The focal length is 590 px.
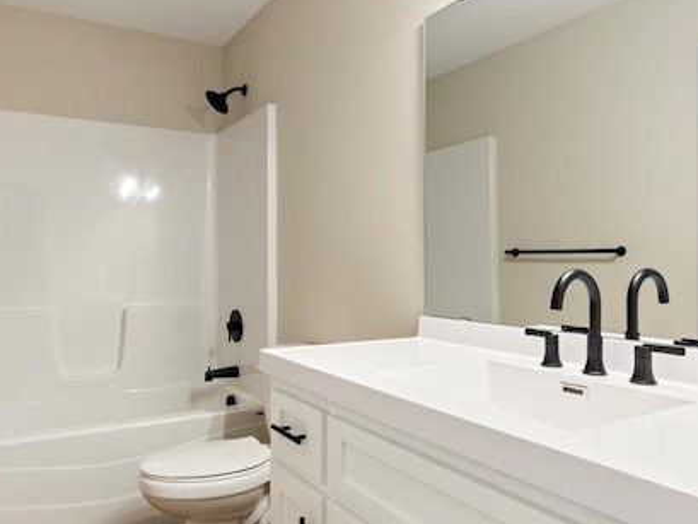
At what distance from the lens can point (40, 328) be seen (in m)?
2.97

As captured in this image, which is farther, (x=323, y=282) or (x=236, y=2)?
(x=236, y=2)

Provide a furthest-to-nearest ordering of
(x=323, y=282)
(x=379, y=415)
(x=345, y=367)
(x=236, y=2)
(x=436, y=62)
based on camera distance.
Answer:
(x=236, y=2)
(x=323, y=282)
(x=436, y=62)
(x=345, y=367)
(x=379, y=415)

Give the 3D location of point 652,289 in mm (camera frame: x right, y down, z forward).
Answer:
(646, 59, 1293)

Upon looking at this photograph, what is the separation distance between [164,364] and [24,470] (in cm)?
107

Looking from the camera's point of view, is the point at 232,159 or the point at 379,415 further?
the point at 232,159

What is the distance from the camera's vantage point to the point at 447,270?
1.80 meters

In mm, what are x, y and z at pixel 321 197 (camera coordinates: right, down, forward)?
(-116, -266, 2403)

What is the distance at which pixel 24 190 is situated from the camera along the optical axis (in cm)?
295

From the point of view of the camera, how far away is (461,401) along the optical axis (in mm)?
988

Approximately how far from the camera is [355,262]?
2.20m

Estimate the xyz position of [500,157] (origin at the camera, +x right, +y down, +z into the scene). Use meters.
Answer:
(0.42, -0.29, 1.67)

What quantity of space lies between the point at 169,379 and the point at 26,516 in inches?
43.6

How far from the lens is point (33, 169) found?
297cm

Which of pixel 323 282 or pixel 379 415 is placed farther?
pixel 323 282

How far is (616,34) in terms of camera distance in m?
1.37

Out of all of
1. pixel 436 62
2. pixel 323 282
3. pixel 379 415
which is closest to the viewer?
pixel 379 415

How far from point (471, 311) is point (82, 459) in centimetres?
176

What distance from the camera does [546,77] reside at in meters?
1.53

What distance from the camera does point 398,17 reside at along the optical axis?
6.44ft

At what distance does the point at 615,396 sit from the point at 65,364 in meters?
2.77

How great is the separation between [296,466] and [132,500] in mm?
1501

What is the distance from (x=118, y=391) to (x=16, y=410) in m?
0.50
